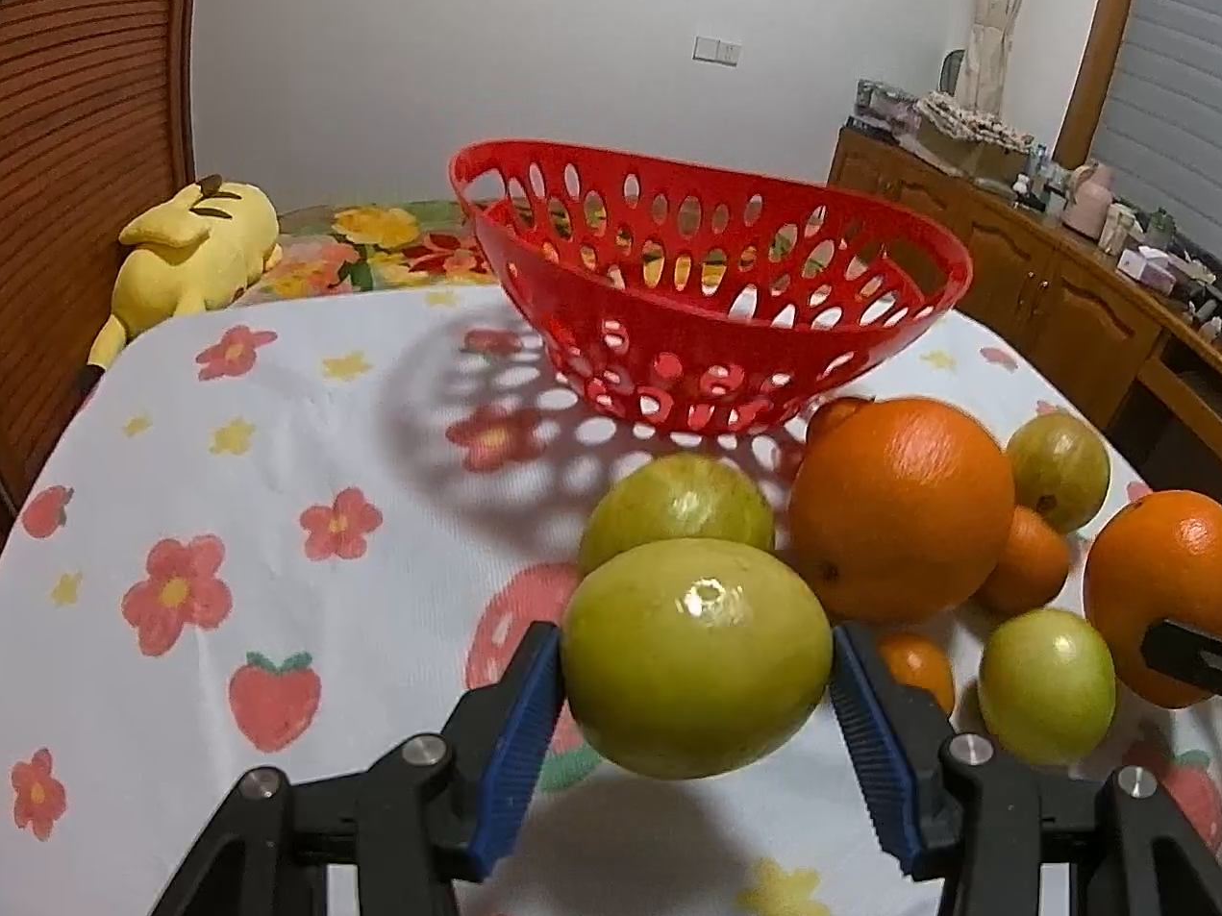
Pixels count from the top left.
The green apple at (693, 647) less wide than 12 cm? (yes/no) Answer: yes
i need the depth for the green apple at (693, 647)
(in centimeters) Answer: Seen from the camera, the green apple at (693, 647) lies at a depth of 9.4 cm.
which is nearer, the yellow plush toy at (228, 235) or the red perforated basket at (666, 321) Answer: Between the yellow plush toy at (228, 235) and the red perforated basket at (666, 321), the lens is nearest to the red perforated basket.
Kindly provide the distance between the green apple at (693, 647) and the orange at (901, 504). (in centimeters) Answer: The distance separating the green apple at (693, 647) and the orange at (901, 504) is roughly 9.4 cm.
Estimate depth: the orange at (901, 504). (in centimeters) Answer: The orange at (901, 504) lies at roughly 16.4 cm from the camera.
